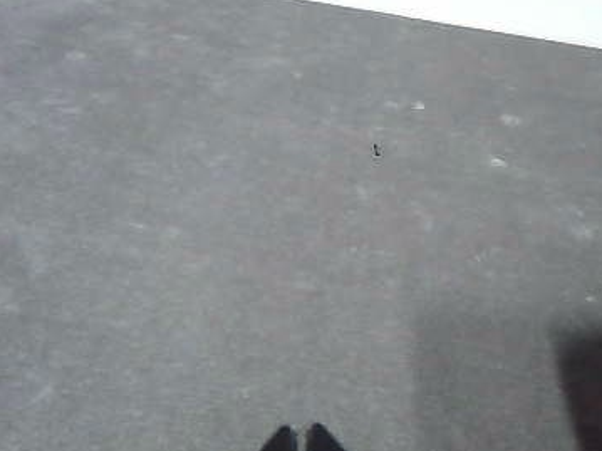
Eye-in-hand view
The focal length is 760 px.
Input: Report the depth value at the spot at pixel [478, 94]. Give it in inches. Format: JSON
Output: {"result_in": 23.1}
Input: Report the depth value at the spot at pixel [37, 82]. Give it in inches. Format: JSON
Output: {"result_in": 19.6}
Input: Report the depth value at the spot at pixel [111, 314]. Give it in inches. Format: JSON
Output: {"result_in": 12.6}
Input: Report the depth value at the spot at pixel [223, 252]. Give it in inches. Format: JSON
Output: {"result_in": 14.5}
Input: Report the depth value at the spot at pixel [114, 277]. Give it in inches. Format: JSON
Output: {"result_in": 13.4}
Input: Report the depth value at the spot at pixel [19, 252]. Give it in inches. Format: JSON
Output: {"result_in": 13.7}
